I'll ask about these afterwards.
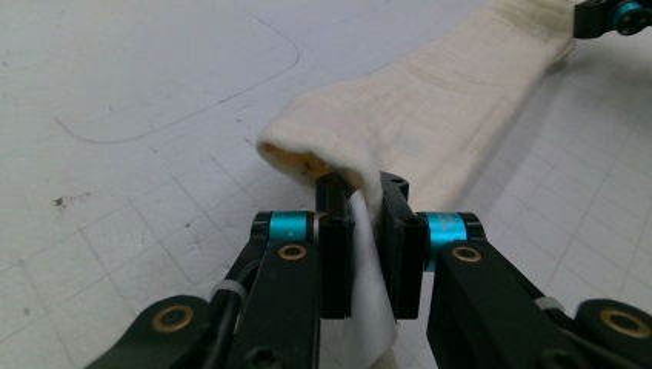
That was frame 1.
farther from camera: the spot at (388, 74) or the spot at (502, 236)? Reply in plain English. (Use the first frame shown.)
Of the spot at (388, 74) and the spot at (502, 236), the one farther from the camera is the spot at (388, 74).
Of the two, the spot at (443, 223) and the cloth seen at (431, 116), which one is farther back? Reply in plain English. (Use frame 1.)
Between the spot at (443, 223) and the cloth seen at (431, 116), the greater distance from the camera belongs to the cloth seen at (431, 116).
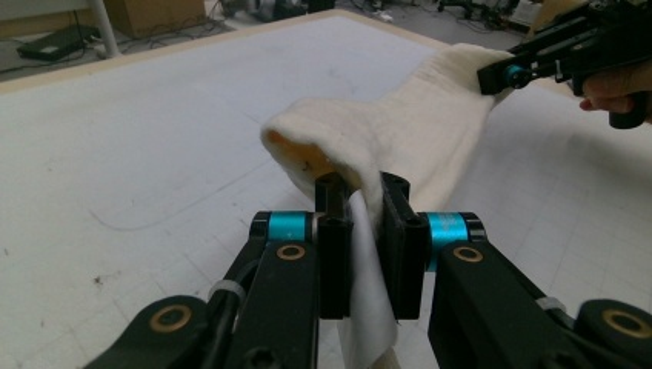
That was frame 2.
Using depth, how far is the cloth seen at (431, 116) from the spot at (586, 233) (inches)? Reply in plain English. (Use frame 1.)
The distance of the cloth seen at (431, 116) from the spot at (586, 233) is about 3.7 inches.
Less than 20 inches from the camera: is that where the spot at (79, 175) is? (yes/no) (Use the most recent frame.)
Yes.
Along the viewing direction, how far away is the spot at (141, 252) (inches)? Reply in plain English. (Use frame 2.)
Along the camera's viewing axis, the spot at (141, 252) is 7.5 inches out.
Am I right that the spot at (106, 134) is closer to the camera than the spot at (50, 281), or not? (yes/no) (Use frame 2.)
No.
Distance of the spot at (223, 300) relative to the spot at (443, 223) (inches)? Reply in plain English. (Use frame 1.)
Straight-line distance, the spot at (443, 223) to the spot at (223, 300): 2.1 inches.
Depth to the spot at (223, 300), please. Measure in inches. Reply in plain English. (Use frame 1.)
Relative to the camera, the spot at (223, 300) sits at a depth of 2.5 inches.
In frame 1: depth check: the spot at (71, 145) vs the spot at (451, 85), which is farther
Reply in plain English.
Between the spot at (451, 85) and the spot at (71, 145), the one that lies farther from the camera is the spot at (451, 85).
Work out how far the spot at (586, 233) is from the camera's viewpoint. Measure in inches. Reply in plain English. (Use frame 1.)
The spot at (586, 233) has a depth from the camera of 6.2 inches.
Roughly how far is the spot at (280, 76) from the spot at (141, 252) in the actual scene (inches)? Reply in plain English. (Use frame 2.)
The distance of the spot at (280, 76) from the spot at (141, 252) is about 10.0 inches.
